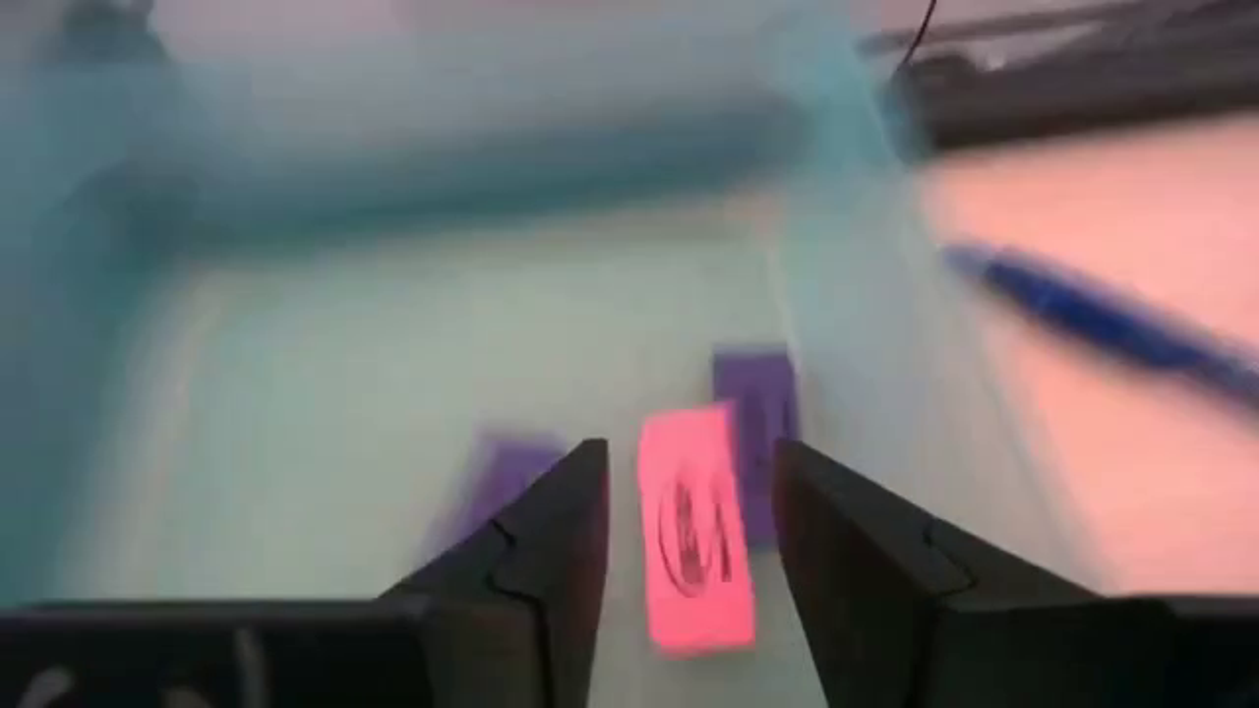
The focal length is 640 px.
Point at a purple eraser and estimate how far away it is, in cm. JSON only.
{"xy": [754, 374], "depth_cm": 15.5}
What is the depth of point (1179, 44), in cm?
19.3
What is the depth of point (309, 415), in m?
0.166
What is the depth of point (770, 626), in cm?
13.6
